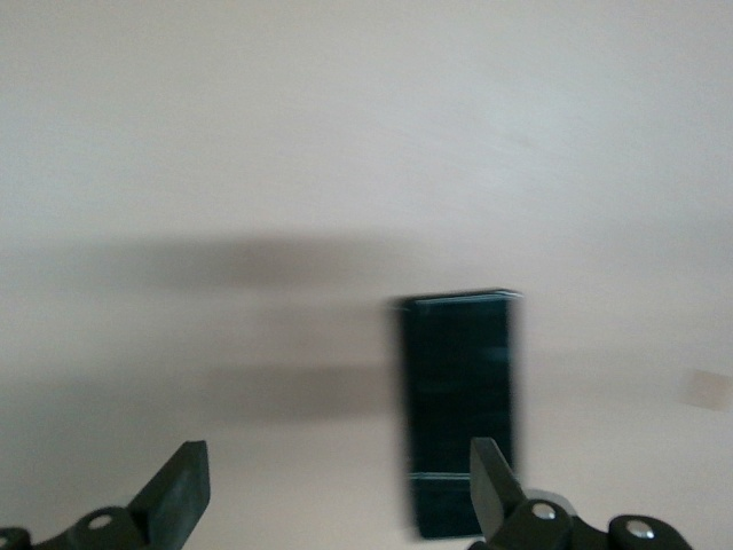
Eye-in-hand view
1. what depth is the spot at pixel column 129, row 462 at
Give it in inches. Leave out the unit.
10.8
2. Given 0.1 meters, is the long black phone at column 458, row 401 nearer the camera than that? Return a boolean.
False
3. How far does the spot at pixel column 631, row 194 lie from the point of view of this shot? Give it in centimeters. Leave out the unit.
25.6
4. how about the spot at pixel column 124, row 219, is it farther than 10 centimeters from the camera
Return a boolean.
True
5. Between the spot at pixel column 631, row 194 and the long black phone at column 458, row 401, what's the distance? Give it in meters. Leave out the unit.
0.160
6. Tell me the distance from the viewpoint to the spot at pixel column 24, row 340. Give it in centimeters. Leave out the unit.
26.0
